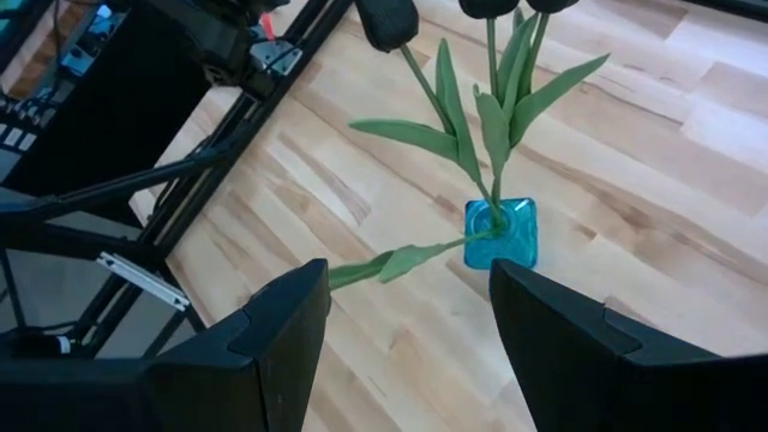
**Give the two-axis move, ignoring depth, that centers the gripper on the green stem @ [436, 102]. (Unit: cm) A rough figure will do. Write numbers in words.**
Three centimetres right / three centimetres up.

**does the leaf @ [409, 132] fall within 38 centimetres of gripper tips
Reply YES or NO.**
YES.

**How far forward is the green stem @ [436, 102], measured from the fingertips along where the gripper points (cm)? A rough figure will do. Write numbers in words.**
Eighteen centimetres.

